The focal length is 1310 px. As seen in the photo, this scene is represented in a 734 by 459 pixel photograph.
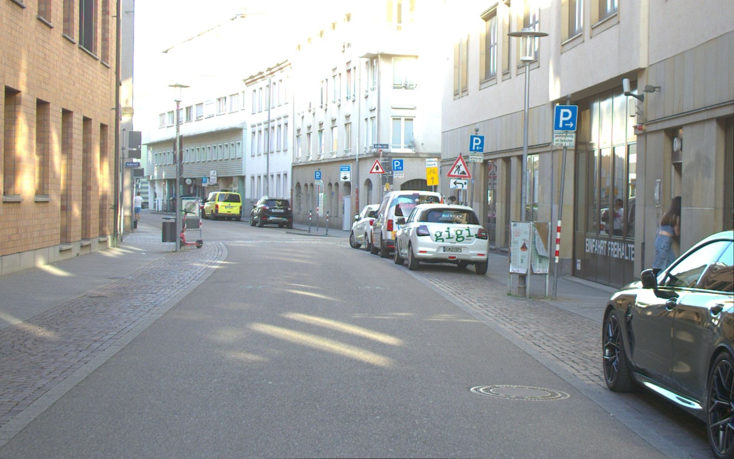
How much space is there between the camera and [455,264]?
97.3ft

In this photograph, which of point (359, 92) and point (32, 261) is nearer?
point (32, 261)

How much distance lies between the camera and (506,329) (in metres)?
14.9

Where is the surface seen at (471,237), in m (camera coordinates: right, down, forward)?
(2.32, 0.28, 28.39)

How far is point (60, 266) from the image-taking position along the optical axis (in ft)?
87.7

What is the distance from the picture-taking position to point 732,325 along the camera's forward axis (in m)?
7.59

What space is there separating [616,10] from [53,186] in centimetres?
1260

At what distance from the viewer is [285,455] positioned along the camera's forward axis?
7516 millimetres

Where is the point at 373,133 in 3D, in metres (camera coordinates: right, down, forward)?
(0.42, -4.22, 61.04)

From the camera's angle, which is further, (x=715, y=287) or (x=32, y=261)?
(x=32, y=261)

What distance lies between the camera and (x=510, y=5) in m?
37.4

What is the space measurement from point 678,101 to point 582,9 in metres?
8.75

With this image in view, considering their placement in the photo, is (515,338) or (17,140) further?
(17,140)

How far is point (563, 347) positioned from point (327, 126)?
59391 millimetres

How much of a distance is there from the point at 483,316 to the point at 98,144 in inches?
794

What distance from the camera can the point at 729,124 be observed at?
61.1ft

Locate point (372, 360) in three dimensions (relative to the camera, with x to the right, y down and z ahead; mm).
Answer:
(72, 1195, 11626)

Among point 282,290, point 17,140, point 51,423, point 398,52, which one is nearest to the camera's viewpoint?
point 51,423

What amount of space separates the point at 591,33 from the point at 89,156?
12571 mm

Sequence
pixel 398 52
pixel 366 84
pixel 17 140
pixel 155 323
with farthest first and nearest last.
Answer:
pixel 366 84, pixel 398 52, pixel 17 140, pixel 155 323

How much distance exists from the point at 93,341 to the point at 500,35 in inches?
1107

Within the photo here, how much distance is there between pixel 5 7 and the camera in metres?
23.2

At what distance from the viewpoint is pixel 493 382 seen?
1064 cm
